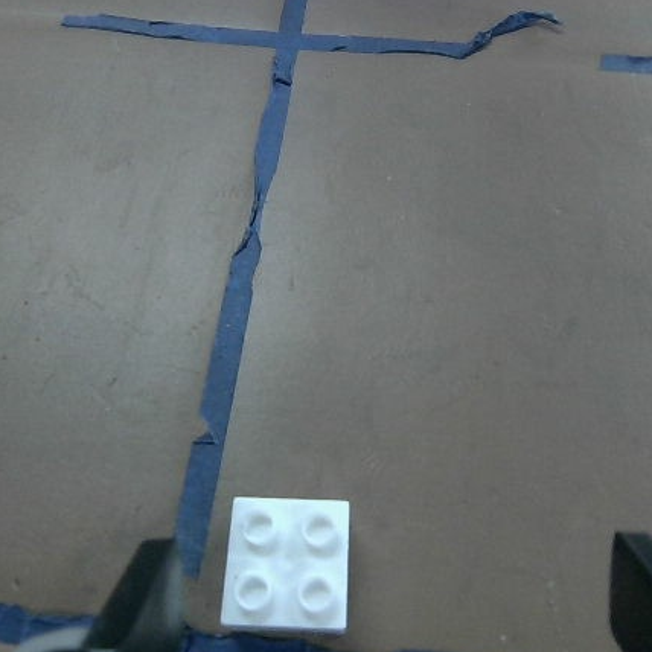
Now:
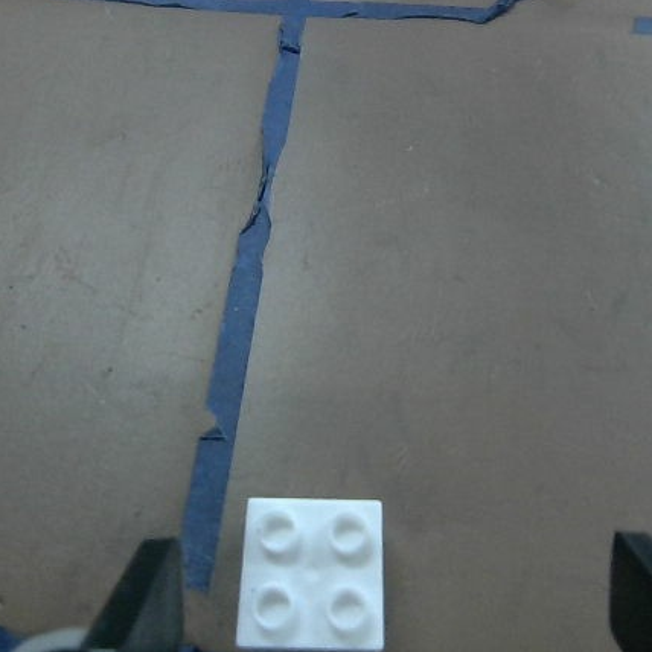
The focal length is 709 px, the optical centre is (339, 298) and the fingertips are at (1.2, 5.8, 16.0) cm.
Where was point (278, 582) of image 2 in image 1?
[257, 570]
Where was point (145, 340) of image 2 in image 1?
[146, 353]
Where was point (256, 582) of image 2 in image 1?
[239, 570]
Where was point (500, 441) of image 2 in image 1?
[458, 448]
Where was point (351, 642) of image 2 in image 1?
[318, 622]
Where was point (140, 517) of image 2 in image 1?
[140, 511]
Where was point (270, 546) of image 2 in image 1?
[251, 539]
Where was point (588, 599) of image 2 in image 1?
[527, 588]
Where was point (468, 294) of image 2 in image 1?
[436, 315]
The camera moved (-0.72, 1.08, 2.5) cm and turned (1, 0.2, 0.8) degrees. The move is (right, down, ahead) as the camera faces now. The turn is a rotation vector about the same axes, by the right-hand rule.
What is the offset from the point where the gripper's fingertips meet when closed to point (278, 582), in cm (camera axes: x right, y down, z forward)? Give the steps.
In image 1: (257, 570)
Lens distortion: small
Without the rotation = (257, 570) rotated by (-1, -0.2, -0.8) degrees = (258, 586)
Disparity in x = 258 - 278 = -20 px
Pixels from centre = 258 - 339 = -81 px
Depth = (focal length · move right - pixels from centre · move ahead) / disparity = (709 · (-0.72) - (-81) · 2.5) / (-20) = (-510.48 - (-202.5)) / (-20) = -307.98 / (-20) = 15.4 cm
Right of the camera = (x - centre x) · depth / focal length = (278 - 339) · 15.4 / 709 = -1.3 cm
Down from the camera = (y - centre y) · depth / focal length = (582 - 298) · 15.4 / 709 = 6.2 cm
Offset = (right, down, depth) - fingertips = (-1.3, 6.2, 15.4) - (1.2, 5.8, 16.0) = (-2.5, 0.4, -0.6) cm
Between the fingers? maybe
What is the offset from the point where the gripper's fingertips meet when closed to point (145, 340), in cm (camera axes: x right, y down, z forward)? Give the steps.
In image 1: (146, 353)
Lens distortion: small
Without the rotation = (146, 353) rotated by (-1, -0.2, -0.8) degrees = (144, 368)
Disparity in y = 368 - 340 = 28 px
Pixels from centre = 368 - 298 = 70 px
Depth = (focal length · move down - pixels from centre · move ahead) / disparity = (709 · 1.08 - 70 · 2.5) / 28 = (765.72 - 175) / 28 = 590.72 / 28 = 21.1 cm
Right of the camera = (x - centre x) · depth / focal length = (145 - 339) · 21.1 / 709 = -5.8 cm
Down from the camera = (y - centre y) · depth / focal length = (340 - 298) · 21.1 / 709 = 1.2 cm
Offset = (right, down, depth) - fingertips = (-5.8, 1.2, 21.1) - (1.2, 5.8, 16.0) = (-7.0, -4.6, 5.1) cm
Between the fingers? no
